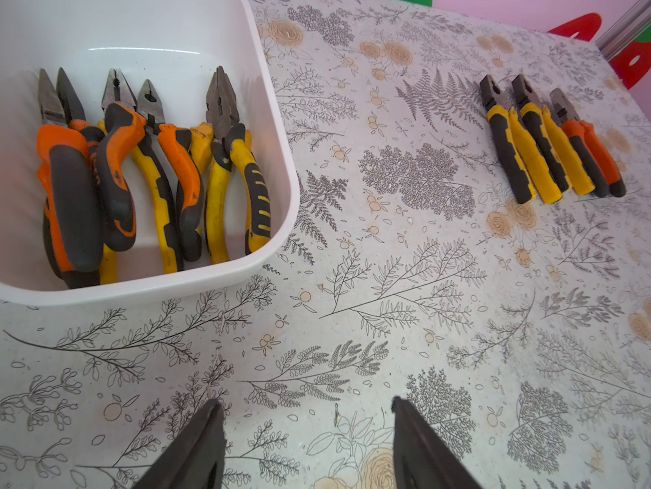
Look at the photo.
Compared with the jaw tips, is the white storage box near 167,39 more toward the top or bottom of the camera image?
The white storage box near 167,39 is closer to the top edge than the jaw tips.
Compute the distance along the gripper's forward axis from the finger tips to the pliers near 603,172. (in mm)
About 275 mm.
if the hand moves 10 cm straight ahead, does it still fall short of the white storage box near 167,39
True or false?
True.
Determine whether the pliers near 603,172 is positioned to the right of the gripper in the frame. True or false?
True.
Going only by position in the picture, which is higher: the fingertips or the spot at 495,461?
In the picture, the fingertips appear higher than the spot at 495,461.
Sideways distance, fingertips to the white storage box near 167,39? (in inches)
It comes to 4.8 in to the left.
